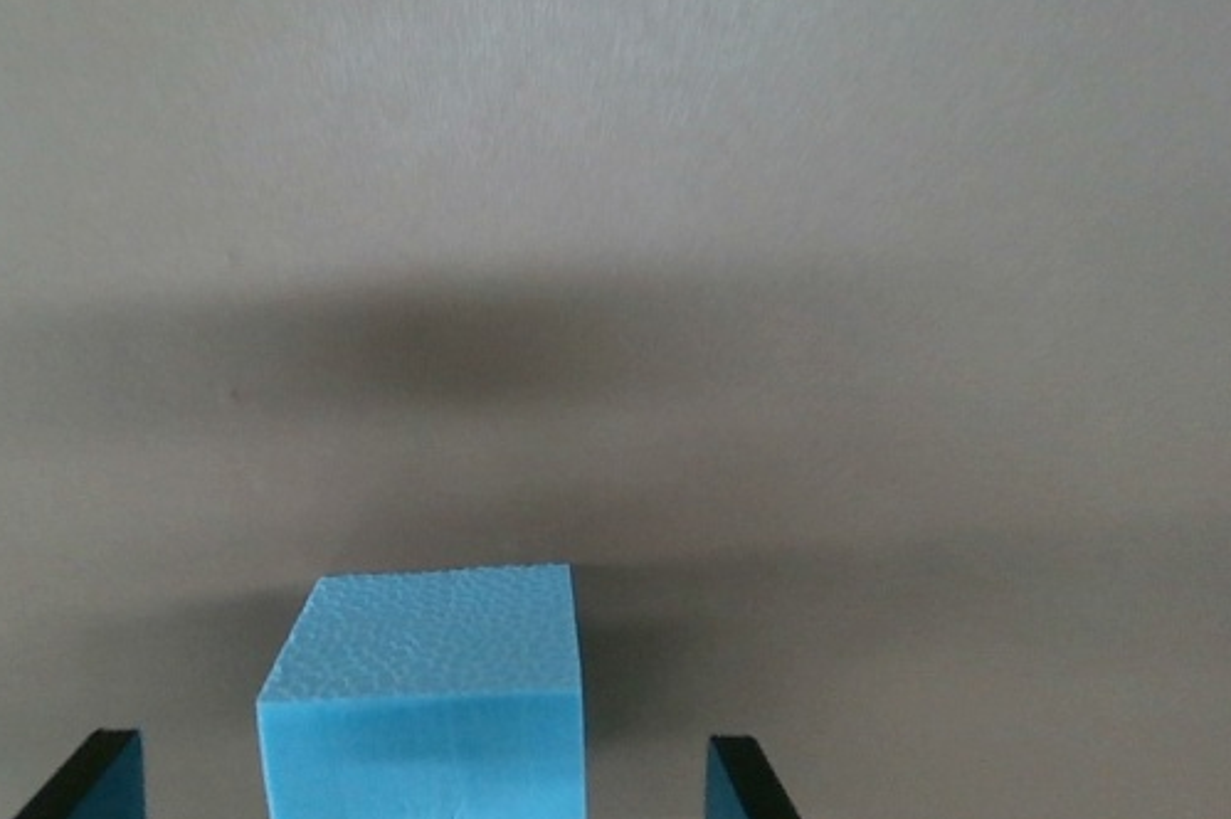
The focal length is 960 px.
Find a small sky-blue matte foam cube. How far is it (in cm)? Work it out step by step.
Position in the image: (418, 709)
Opposite edges: (266, 780), (582, 768)
Size in pixels = sqrt((582 - 266)**2 + (780 - 768)**2) = 316 px
True size ~ 5.2 cm
Distance = focal length * true size / size in pixels = 960 * 5.2 / 316 = 15.8 cm
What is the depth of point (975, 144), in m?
0.186
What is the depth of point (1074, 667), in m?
0.213
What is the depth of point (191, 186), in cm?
19.2
